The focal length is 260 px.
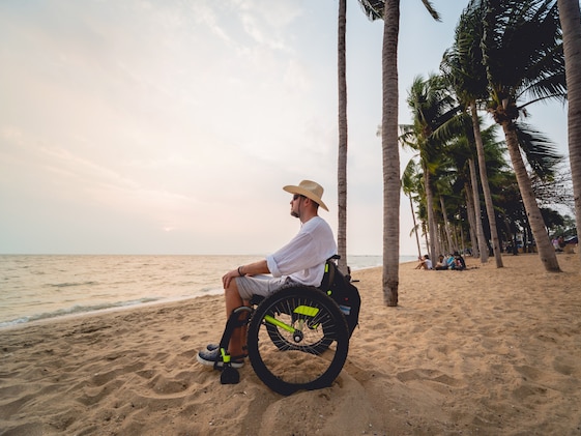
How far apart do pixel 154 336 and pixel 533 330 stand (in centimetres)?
528

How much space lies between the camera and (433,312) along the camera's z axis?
4.60 m

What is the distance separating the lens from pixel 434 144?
15.3 meters

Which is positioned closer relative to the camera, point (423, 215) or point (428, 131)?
point (428, 131)

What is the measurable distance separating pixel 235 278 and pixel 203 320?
12.5ft

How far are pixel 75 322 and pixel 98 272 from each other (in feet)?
63.6

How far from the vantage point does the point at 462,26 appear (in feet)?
31.9

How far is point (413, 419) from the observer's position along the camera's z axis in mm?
1671

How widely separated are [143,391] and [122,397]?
0.14 meters

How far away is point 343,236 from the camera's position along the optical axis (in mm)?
7947

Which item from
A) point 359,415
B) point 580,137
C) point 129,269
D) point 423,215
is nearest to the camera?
point 359,415

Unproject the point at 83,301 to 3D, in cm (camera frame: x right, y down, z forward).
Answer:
(-697, 284, 920)

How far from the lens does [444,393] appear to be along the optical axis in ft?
6.53

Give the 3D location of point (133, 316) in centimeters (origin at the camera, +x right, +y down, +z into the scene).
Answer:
(-359, 226, 620)

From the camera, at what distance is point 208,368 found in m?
2.46

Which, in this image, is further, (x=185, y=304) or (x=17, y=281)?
(x=17, y=281)

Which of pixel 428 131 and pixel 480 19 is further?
pixel 428 131

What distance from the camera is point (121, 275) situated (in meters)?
18.7

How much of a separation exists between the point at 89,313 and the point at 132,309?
1077mm

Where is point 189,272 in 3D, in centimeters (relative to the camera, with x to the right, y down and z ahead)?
(-873, 477, 2324)

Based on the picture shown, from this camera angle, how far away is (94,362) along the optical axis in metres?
3.11

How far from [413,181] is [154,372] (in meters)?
30.3

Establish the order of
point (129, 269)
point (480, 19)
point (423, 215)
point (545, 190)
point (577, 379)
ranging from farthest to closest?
point (423, 215), point (129, 269), point (545, 190), point (480, 19), point (577, 379)
